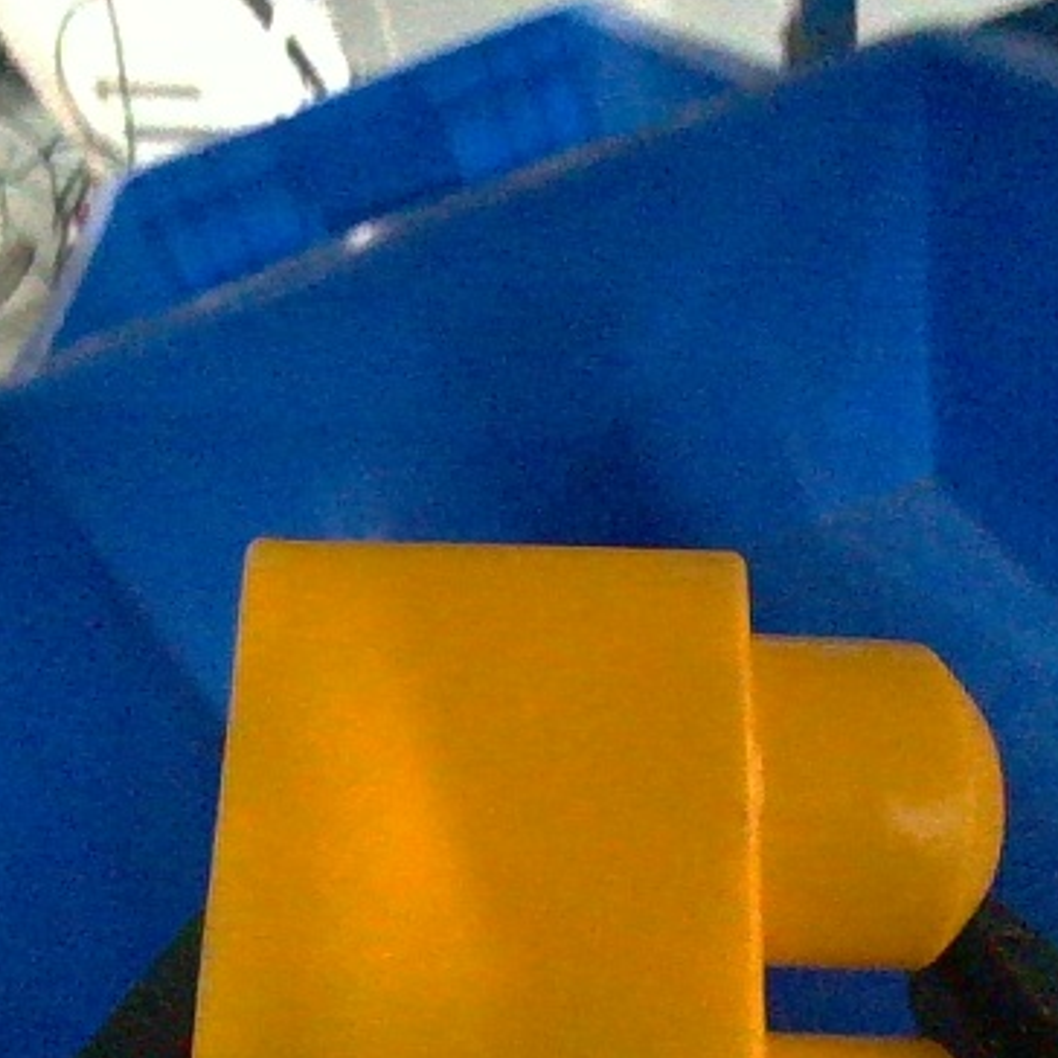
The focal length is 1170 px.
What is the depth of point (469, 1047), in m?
0.07
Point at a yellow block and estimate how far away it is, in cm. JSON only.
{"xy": [495, 963], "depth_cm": 7.2}
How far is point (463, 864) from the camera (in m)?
0.07
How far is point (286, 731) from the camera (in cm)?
7.7
